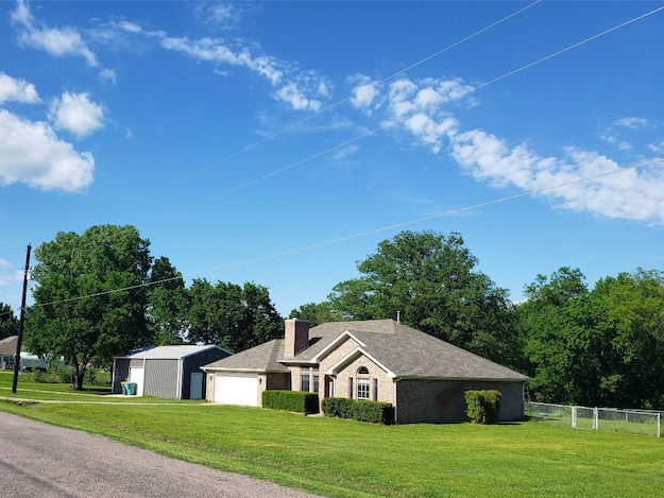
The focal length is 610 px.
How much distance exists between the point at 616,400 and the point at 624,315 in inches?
367

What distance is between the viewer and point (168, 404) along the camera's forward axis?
39.3 meters

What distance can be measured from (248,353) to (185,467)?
99.5ft

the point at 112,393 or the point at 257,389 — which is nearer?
the point at 257,389

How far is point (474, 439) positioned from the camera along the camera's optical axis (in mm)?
25149

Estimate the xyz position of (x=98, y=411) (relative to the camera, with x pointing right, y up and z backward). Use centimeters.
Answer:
(-1129, -786, -2937)

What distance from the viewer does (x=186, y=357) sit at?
4598cm

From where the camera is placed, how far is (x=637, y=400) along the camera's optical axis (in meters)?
56.2

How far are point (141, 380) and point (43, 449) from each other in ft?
111

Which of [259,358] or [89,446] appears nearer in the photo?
[89,446]

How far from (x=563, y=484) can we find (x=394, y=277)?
44.8 meters

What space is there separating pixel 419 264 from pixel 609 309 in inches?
694

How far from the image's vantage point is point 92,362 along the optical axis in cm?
5952

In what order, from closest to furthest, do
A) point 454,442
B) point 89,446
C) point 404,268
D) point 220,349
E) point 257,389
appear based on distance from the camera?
point 89,446 < point 454,442 < point 257,389 < point 220,349 < point 404,268

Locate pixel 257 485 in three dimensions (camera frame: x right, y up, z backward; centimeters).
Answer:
(-154, -492, -1261)

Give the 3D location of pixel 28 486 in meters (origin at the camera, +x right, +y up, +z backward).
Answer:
(-5.87, -4.60, -11.75)

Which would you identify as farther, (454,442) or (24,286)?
(24,286)

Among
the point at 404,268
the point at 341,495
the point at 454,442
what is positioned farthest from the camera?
the point at 404,268

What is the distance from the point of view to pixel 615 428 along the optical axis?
31.7 m

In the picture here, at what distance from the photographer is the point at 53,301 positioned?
5362 cm

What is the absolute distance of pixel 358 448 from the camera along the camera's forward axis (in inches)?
797

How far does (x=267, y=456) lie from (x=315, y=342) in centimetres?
2503

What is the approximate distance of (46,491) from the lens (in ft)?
37.5
